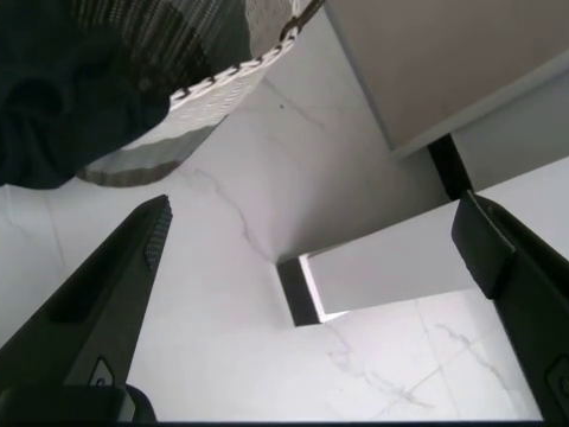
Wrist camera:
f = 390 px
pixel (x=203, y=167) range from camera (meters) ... 0.867
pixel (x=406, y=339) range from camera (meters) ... 1.049
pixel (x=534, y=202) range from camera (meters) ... 0.463
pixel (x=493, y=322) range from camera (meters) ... 1.278
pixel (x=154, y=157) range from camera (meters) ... 0.585
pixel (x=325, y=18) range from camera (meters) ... 1.276
